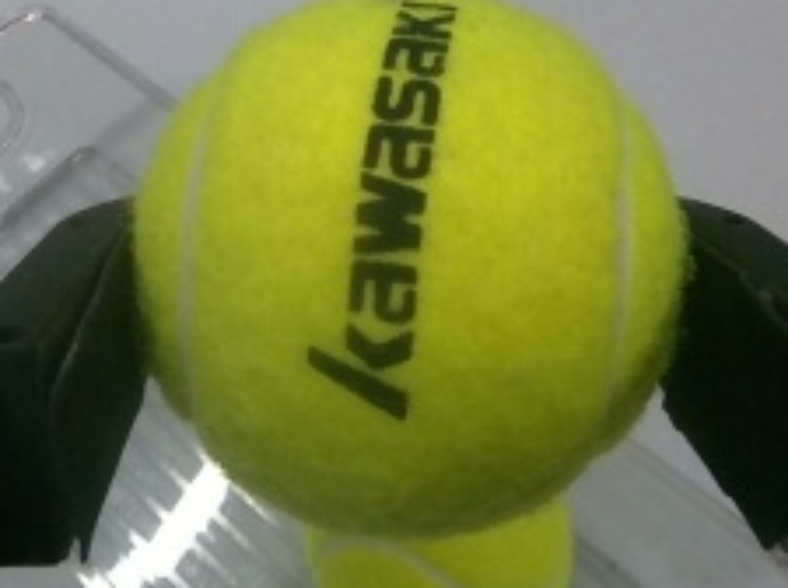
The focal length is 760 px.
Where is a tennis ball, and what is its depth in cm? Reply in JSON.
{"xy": [408, 225], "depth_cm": 5.8}
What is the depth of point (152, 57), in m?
0.316
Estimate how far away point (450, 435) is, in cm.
6.0
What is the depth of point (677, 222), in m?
0.071
